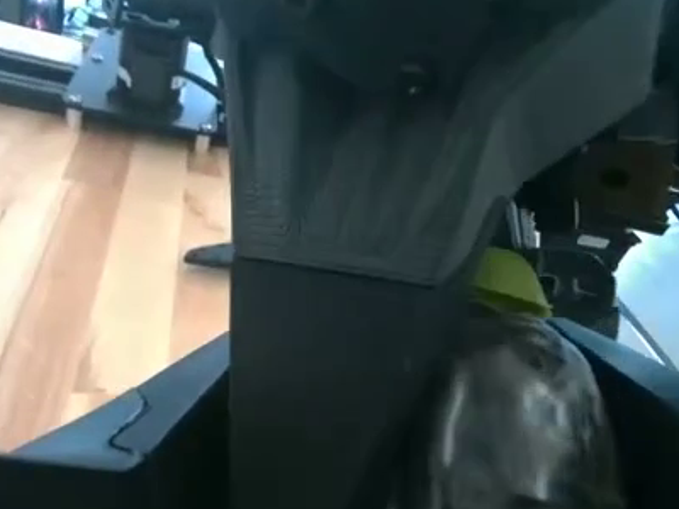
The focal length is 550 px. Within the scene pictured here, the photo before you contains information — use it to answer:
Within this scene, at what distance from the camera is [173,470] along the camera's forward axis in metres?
0.065

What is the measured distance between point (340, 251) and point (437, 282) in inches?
0.48

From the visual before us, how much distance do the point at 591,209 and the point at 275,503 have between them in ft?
0.341

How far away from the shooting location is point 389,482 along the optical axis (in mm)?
68

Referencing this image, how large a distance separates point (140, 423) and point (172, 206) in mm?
381

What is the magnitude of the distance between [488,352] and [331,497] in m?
0.028

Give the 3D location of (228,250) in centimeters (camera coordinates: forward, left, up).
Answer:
(38.5, 7.7, 0.3)

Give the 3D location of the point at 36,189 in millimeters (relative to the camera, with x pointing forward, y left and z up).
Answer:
(394, 213, 46)

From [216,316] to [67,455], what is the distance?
0.961 feet

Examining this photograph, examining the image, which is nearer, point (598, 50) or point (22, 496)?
point (22, 496)

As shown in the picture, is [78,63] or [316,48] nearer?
[316,48]

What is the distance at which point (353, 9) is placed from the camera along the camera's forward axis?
0.210 ft

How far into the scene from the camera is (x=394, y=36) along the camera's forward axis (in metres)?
0.064

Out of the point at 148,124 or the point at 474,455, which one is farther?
the point at 148,124

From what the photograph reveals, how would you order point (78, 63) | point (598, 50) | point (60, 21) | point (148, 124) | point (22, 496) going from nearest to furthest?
point (22, 496)
point (598, 50)
point (148, 124)
point (78, 63)
point (60, 21)

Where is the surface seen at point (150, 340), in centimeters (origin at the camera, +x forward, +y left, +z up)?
(31.5, 10.6, -4.8)

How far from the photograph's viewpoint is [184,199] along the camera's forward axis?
0.437 metres

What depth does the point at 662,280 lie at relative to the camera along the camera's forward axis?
249.2cm

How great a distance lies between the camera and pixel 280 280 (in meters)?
0.069

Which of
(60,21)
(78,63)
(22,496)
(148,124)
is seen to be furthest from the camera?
(60,21)

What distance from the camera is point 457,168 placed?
65 millimetres

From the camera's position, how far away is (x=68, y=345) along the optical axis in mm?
296
